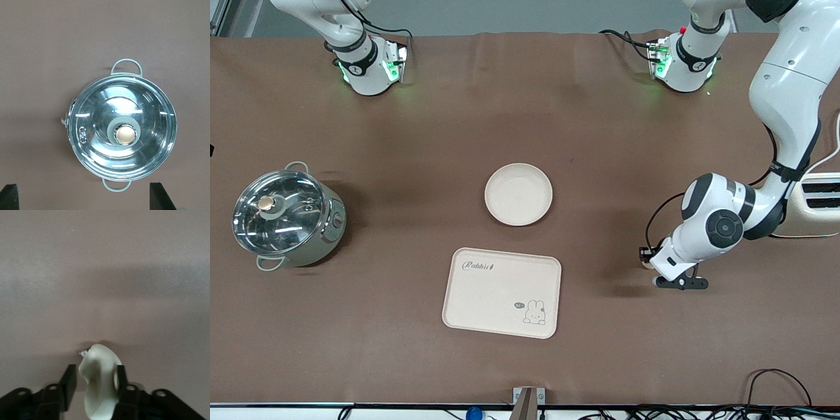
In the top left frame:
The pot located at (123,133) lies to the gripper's right.
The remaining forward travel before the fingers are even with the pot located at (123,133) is 0.283 metres.
